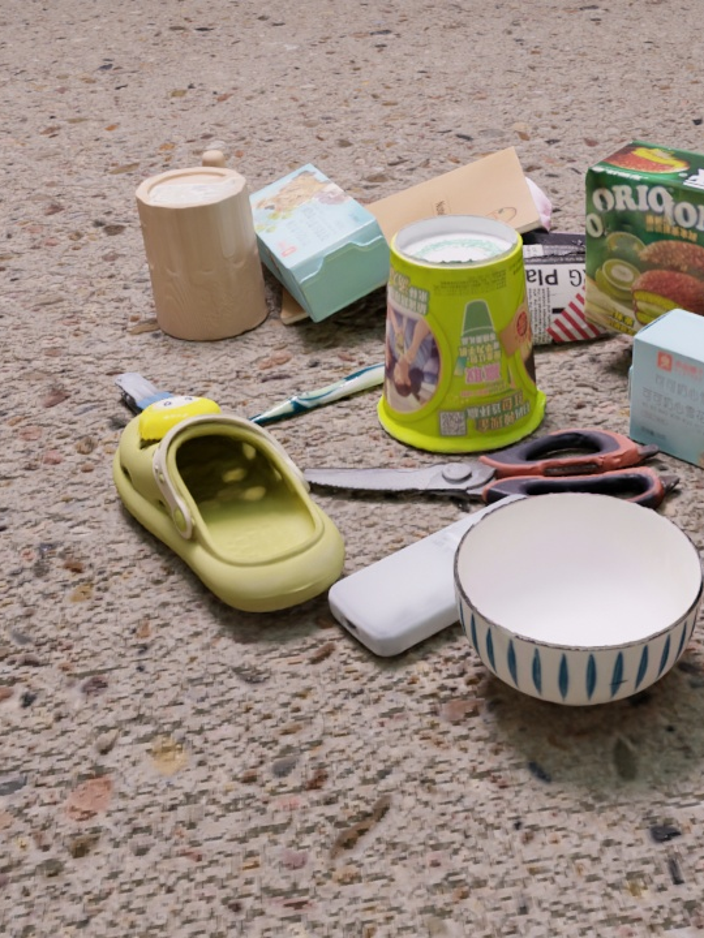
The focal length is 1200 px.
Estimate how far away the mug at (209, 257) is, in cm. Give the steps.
Edges: (203, 153), (237, 336)
Actual size parallel to the image plane ~ 14.0 cm
Apparent size = sqrt((237 - 203)**2 + (336 - 153)**2) = 186 px
Depth = focal length * actual size / apparent size = 1200 * 14.0 / 186 = 90.3 cm
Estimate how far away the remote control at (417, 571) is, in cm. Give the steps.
Edges: (328, 593), (522, 496)
Actual size parallel to the image plane ~ 11.5 cm
Apparent size = sqrt((522 - 328)**2 + (593 - 496)**2) = 217 px
Depth = focal length * actual size / apparent size = 1200 * 11.5 / 217 = 63.6 cm
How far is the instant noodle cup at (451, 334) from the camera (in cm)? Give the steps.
Edges: (462, 214), (462, 453)
Actual size parallel to the image plane ~ 15.1 cm
Apparent size = 453 - 214 = 239 px
Depth = focal length * actual size / apparent size = 1200 * 15.1 / 239 = 75.8 cm
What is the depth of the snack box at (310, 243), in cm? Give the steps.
Edges: (282, 177), (354, 302)
Actual size parallel to the image plane ~ 11.0 cm
Apparent size = sqrt((354 - 282)**2 + (302 - 177)**2) = 144 px
Depth = focal length * actual size / apparent size = 1200 * 11.0 / 144 = 91.7 cm
